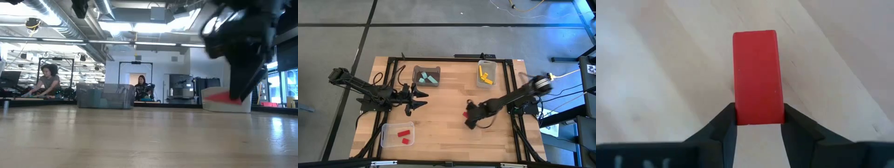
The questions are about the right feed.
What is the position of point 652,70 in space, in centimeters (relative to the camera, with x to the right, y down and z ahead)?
(-9.8, -1.3, 15.8)

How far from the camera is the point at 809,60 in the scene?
13.0 cm

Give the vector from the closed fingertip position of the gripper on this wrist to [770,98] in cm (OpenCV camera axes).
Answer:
(0.5, -1.0, -2.2)

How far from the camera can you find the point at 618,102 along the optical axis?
170 millimetres

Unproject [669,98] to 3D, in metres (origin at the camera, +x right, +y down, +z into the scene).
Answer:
(-0.079, 0.016, 0.158)

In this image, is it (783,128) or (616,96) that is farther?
(616,96)

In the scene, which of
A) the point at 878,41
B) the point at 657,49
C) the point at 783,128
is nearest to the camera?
the point at 783,128

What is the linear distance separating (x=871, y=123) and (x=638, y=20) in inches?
9.50

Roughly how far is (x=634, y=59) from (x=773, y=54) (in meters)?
0.153

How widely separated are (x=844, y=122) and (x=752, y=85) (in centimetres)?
10.0

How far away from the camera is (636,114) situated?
168mm

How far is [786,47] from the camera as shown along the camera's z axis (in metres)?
0.132

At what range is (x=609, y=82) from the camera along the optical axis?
0.169 metres

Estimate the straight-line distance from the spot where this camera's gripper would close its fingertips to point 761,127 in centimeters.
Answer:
4.3

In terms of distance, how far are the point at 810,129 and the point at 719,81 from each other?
0.328 ft

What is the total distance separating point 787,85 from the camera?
13.6 cm

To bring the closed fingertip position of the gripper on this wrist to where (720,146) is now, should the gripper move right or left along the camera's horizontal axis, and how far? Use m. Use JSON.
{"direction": "left", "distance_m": 0.020}

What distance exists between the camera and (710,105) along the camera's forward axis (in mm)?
151

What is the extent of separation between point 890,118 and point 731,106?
13.5cm

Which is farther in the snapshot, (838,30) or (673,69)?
(673,69)

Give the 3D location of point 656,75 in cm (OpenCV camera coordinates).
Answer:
(-9.3, -0.9, 15.7)

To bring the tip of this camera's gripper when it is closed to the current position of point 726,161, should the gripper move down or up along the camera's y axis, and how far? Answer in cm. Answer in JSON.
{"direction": "down", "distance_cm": 1.8}

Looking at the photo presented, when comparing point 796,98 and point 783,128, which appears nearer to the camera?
point 783,128

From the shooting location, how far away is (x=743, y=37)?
3.67 inches

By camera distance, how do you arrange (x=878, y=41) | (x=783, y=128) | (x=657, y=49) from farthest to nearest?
1. (x=657, y=49)
2. (x=878, y=41)
3. (x=783, y=128)

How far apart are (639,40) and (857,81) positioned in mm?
212

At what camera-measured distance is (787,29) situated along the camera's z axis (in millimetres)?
130
